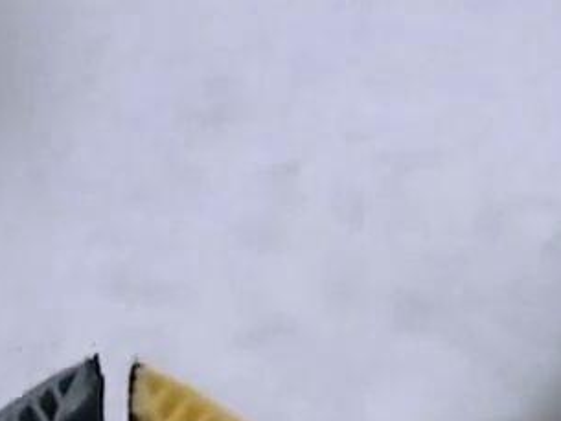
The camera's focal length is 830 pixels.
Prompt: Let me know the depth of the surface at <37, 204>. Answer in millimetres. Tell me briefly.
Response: Approximately 189 mm.

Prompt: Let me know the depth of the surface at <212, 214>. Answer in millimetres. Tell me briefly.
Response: Approximately 198 mm.

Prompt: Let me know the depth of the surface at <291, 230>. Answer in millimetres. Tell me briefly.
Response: Approximately 202 mm.

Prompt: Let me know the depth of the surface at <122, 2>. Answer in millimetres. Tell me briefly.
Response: Approximately 195 mm.

